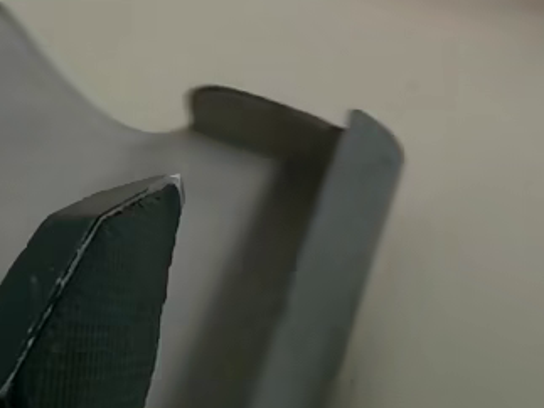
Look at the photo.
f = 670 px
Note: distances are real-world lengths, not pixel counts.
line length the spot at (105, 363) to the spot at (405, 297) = 0.096 m
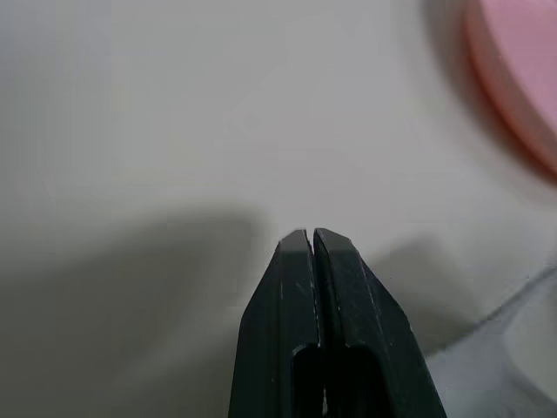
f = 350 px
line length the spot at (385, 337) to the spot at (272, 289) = 0.023 m
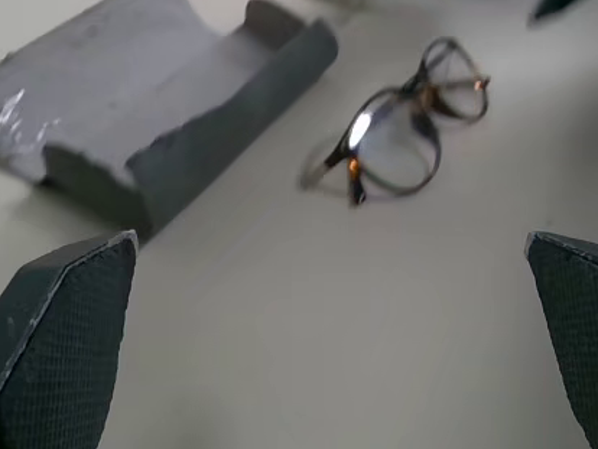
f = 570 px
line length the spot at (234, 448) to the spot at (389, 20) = 0.274 m
